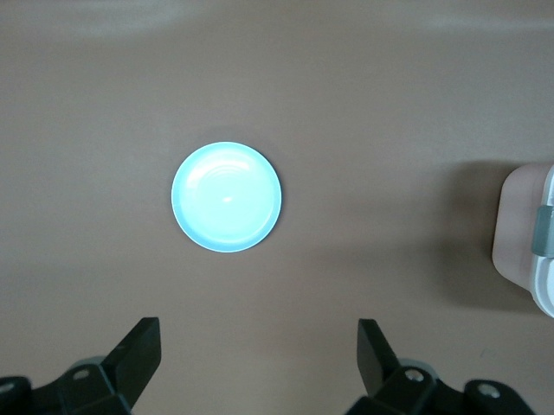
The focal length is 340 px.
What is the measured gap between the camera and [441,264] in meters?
0.581

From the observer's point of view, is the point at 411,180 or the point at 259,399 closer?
the point at 411,180

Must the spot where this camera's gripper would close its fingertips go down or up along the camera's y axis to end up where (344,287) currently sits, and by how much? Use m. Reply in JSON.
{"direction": "down", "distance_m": 0.072}

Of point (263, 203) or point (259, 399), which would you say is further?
point (259, 399)

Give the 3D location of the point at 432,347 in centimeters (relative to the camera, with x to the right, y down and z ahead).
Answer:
(27.3, 24.3, 59.5)

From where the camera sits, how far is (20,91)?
576 millimetres

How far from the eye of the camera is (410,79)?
0.554 metres

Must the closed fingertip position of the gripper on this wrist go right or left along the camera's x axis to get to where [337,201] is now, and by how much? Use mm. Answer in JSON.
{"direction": "right", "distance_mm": 109}

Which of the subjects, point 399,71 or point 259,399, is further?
point 259,399

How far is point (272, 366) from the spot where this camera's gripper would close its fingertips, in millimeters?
495

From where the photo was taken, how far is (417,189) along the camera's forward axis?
571 millimetres

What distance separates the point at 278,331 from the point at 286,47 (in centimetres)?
49.2

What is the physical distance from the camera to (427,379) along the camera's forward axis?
0.103 m

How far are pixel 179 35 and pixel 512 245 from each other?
2.066 ft

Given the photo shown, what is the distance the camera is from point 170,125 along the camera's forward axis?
57.4 centimetres

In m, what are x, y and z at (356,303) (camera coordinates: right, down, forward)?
(0.135, 0.164, 0.592)

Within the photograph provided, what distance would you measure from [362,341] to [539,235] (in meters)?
0.407

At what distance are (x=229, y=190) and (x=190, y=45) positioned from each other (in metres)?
0.253

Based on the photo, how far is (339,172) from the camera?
1.878 feet

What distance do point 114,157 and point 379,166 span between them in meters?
0.458

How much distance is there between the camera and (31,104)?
1.895 feet

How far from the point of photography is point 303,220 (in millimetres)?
582

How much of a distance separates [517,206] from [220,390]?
0.587 meters

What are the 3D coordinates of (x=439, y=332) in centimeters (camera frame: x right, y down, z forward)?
(28.4, 21.6, 59.2)

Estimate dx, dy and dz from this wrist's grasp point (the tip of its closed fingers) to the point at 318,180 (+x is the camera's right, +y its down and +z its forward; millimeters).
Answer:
(76, -115, 410)
